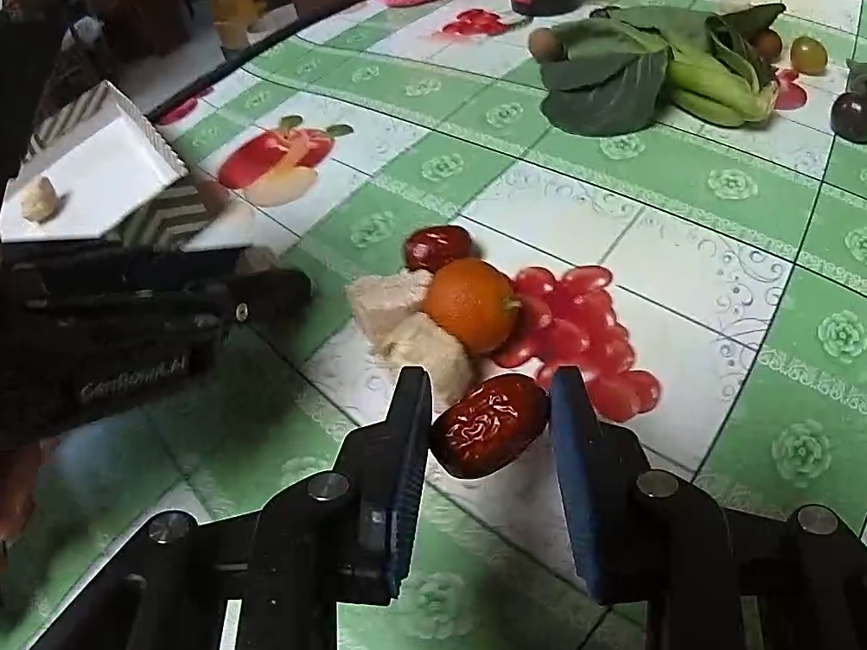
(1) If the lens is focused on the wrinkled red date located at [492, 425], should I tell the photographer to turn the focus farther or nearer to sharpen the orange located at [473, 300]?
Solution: Farther.
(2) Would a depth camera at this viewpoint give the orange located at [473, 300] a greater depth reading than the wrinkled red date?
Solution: Yes.
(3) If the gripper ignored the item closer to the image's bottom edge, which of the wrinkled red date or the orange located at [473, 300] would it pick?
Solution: The orange.
